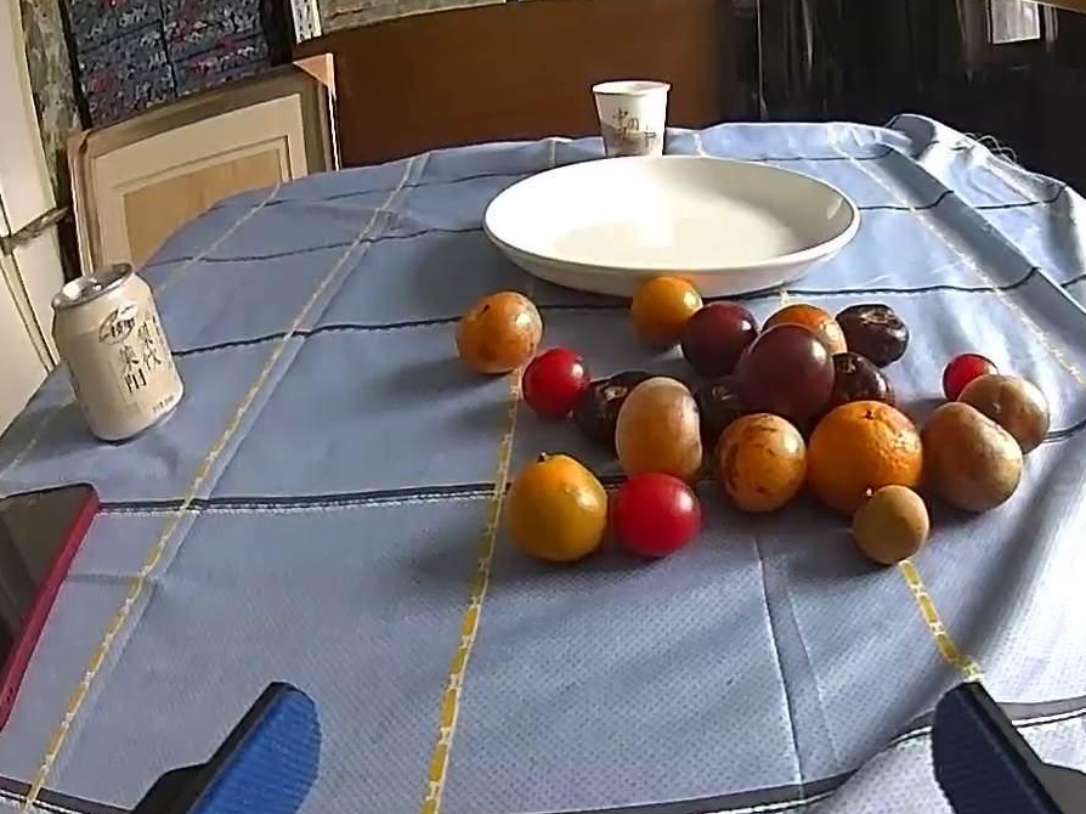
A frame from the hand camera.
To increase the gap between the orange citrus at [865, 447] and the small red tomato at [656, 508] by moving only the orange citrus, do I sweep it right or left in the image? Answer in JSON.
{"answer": "right"}
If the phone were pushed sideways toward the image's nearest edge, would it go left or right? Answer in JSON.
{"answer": "left"}
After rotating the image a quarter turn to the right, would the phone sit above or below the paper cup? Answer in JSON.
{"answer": "above"}
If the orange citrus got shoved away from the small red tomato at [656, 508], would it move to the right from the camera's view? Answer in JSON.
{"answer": "yes"}
